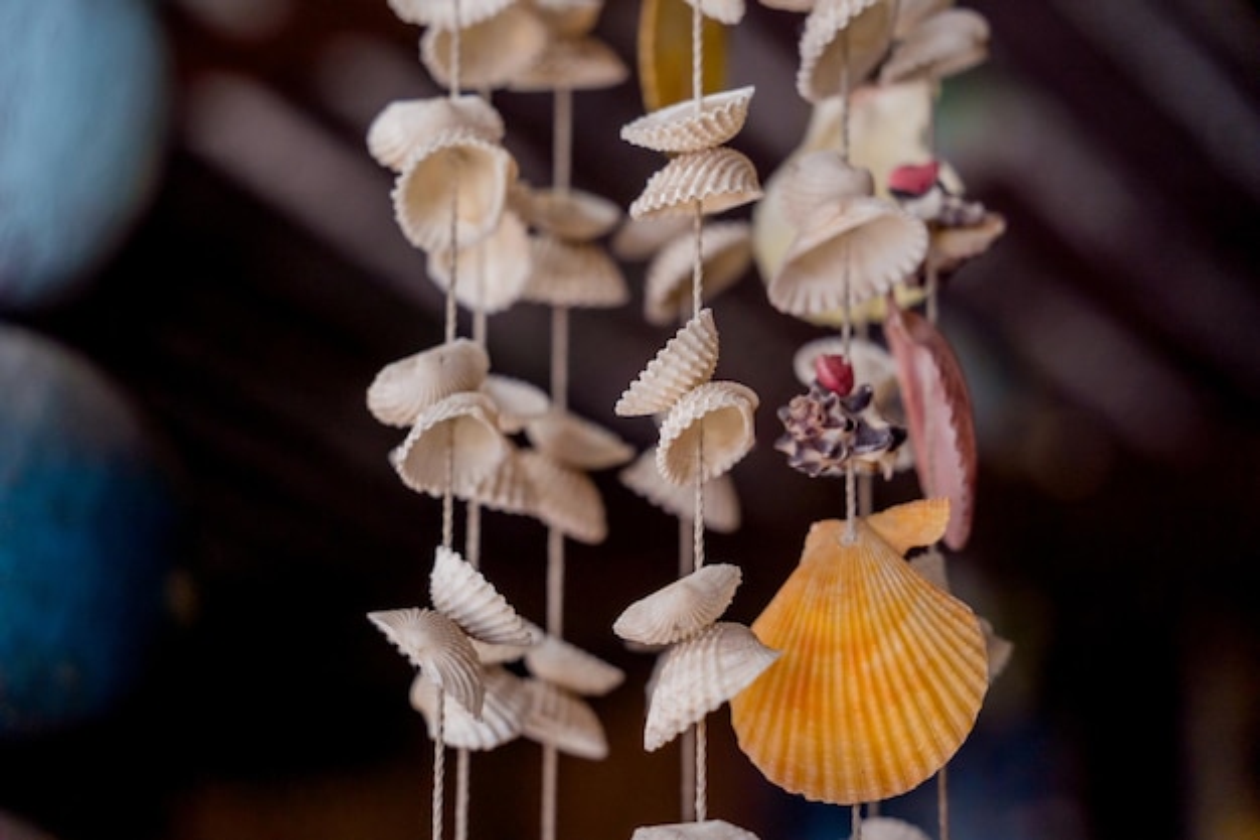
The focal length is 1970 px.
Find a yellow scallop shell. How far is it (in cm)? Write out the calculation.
Pixel: (864, 665)
Edge pixels: (824, 798), (908, 504)
Size in pixels = sqrt((908 - 824)^2 + (798 - 504)^2) = 306 px
Physical size: about 5.3 cm
Depth = focal length * physical size / size in pixels = 1970 * 5.3 / 306 = 34.1 cm
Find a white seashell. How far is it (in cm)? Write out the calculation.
Pixel: (848, 258)
Edge pixels: (769, 299), (922, 222)
Size in pixels = sqrt((922 - 769)^2 + (299 - 222)^2) = 171 px
Physical size: about 3.2 cm
Depth = focal length * physical size / size in pixels = 1970 * 3.2 / 171 = 36.9 cm
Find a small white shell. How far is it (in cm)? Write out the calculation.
Pixel: (429, 125)
Edge pixels: (369, 140), (498, 111)
Size in pixels = sqrt((498 - 369)^2 + (140 - 111)^2) = 132 px
Physical size: about 2.5 cm
Depth = focal length * physical size / size in pixels = 1970 * 2.5 / 132 = 37.3 cm
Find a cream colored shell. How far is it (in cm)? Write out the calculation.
Pixel: (707, 432)
Edge pixels: (665, 476), (751, 389)
Size in pixels = sqrt((751 - 665)^2 + (476 - 389)^2) = 122 px
Physical size: about 2.1 cm
Depth = focal length * physical size / size in pixels = 1970 * 2.1 / 122 = 33.9 cm
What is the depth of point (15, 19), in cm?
43.0
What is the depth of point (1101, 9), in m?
0.497
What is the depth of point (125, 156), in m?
0.455
